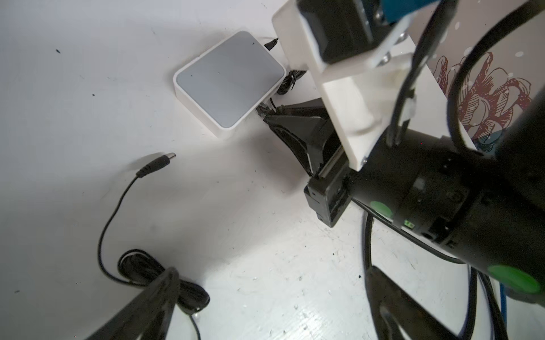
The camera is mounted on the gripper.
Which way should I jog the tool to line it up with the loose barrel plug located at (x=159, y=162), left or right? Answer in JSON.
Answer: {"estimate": "left"}
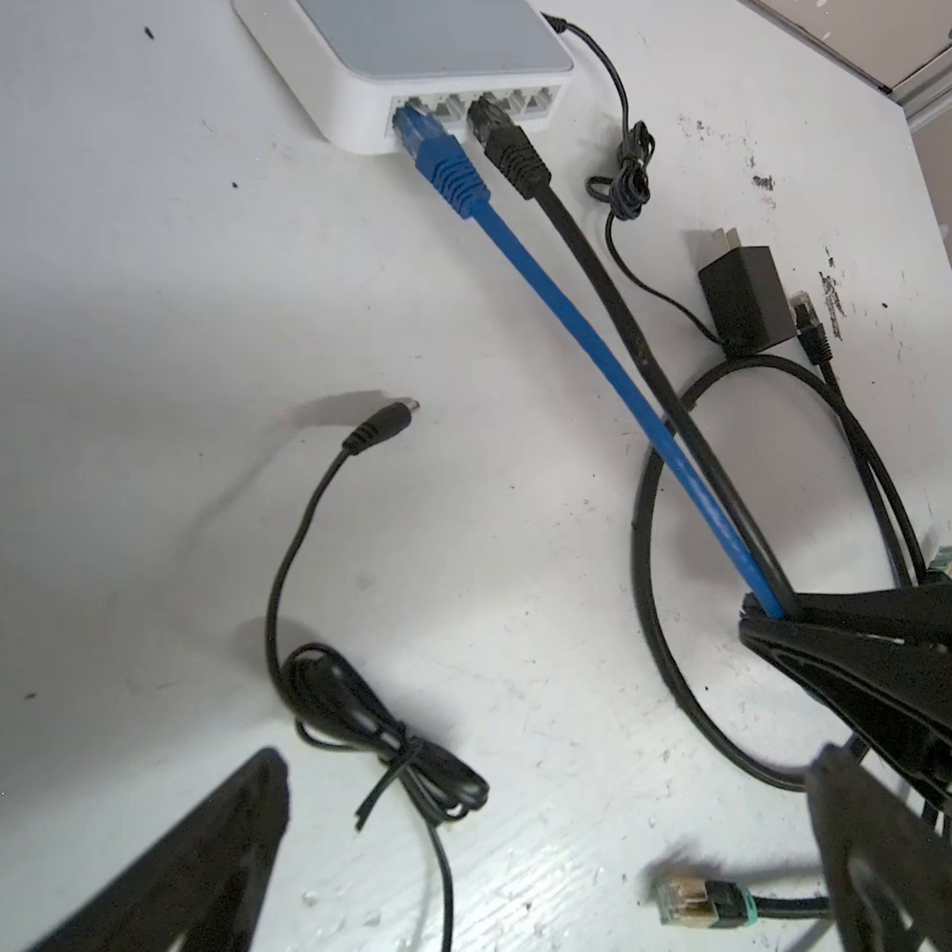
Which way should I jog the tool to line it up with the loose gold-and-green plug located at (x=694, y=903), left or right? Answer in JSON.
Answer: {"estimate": "right"}
